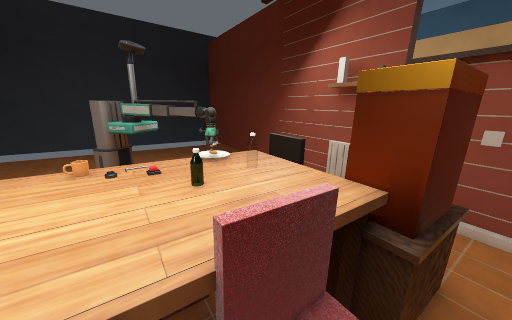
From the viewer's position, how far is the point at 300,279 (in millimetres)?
634

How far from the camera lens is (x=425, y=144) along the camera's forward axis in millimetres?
840

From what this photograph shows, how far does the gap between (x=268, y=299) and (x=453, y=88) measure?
3.234 feet

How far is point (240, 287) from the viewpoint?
0.49 m

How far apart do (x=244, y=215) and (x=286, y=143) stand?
4.418 ft

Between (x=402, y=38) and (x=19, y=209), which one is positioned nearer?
(x=19, y=209)

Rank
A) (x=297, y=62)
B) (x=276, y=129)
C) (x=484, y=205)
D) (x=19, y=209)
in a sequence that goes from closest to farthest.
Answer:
(x=19, y=209), (x=484, y=205), (x=297, y=62), (x=276, y=129)

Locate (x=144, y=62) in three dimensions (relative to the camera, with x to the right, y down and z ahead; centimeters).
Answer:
(-296.8, -259.5, 549.7)

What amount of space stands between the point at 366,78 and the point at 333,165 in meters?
2.18

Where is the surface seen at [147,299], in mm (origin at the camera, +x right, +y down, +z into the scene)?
(-218, 280, 414)

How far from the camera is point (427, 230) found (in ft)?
3.26

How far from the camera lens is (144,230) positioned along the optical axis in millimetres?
640

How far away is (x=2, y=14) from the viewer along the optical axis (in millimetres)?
4028

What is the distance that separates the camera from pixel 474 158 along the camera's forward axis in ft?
6.24

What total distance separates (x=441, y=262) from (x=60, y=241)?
178.9 centimetres

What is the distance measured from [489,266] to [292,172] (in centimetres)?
175.5

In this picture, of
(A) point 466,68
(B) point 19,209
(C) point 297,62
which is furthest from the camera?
(C) point 297,62

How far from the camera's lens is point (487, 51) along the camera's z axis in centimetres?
170.6

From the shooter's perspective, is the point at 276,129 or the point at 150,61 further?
the point at 150,61

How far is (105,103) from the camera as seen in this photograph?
171.7cm

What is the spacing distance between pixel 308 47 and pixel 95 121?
3.04 m

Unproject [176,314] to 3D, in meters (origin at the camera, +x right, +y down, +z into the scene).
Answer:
(-0.446, 0.867, 1.159)

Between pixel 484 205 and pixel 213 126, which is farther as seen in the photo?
pixel 484 205
